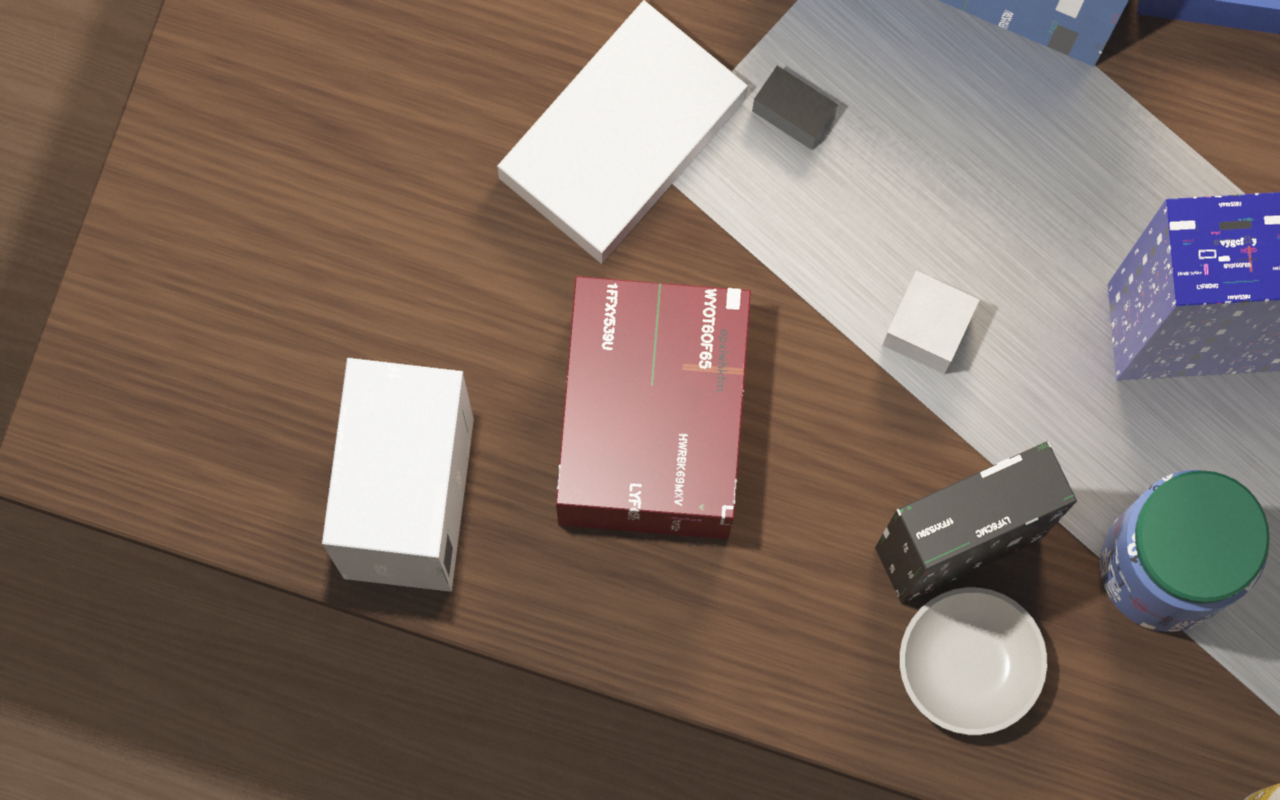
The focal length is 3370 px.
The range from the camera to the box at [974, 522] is 6.0ft.
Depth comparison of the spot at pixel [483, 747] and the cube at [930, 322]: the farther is the spot at pixel [483, 747].
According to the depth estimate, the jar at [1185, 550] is 6.1ft from the camera.
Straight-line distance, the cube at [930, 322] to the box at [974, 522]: 0.6ft.
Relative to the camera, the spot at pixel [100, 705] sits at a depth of 9.0ft.
